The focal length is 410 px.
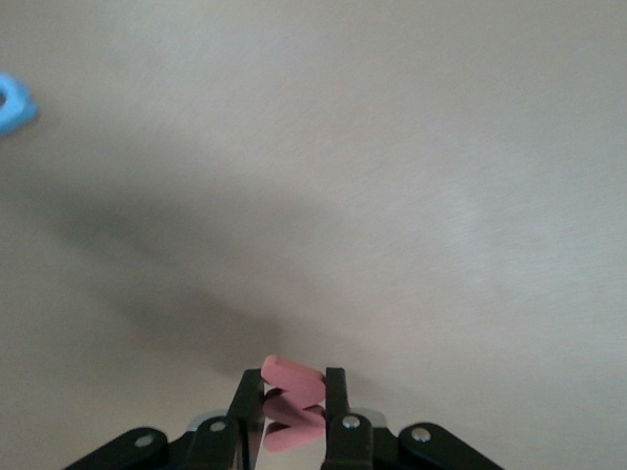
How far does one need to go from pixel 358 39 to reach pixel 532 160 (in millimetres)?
105

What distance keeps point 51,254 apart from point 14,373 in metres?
0.068

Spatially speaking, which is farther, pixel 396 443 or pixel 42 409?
pixel 42 409

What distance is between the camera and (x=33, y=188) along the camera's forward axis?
8.36 inches

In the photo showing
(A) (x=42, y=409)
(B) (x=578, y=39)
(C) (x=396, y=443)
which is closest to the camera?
(C) (x=396, y=443)

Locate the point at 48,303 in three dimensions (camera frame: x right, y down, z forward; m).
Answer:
(-0.139, 0.036, 0.214)

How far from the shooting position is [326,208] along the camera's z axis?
20.4cm

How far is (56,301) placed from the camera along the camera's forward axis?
21.4 cm

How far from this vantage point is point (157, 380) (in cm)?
21.2

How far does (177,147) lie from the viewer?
0.681 feet

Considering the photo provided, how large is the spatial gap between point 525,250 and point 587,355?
62 millimetres

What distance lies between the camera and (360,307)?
205 millimetres

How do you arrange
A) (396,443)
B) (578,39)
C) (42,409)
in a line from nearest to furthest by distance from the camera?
(396,443), (578,39), (42,409)

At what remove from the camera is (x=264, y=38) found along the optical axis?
20.3 cm

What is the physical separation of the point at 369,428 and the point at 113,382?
0.520ft

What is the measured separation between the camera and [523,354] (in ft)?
0.662

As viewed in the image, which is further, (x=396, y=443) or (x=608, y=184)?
(x=608, y=184)

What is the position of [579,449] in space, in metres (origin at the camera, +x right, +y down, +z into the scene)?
(0.136, 0.110, 0.202)

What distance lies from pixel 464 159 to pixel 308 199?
8.0 centimetres

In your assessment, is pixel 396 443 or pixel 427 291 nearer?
pixel 396 443

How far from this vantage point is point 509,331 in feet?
0.662

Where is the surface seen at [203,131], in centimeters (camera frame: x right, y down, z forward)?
(-5.5, -5.2, 20.6)

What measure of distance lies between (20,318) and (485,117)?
0.261m
